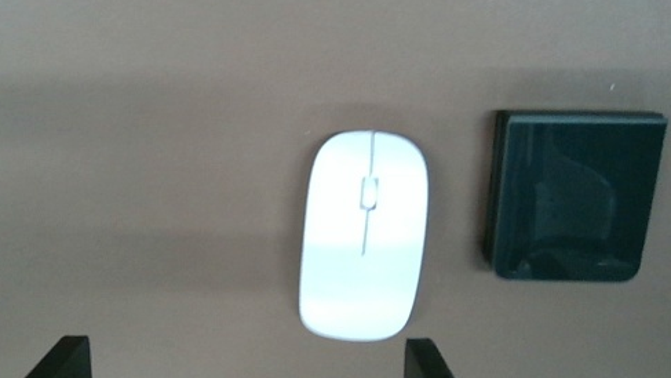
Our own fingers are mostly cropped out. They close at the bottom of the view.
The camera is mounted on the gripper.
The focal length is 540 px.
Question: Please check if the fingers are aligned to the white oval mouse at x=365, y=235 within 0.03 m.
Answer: no

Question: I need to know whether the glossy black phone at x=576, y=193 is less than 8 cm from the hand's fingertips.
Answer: no

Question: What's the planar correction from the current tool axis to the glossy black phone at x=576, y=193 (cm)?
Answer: right 14.8 cm; up 4.2 cm

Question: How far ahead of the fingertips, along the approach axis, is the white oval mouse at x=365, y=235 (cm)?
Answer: 9.0 cm

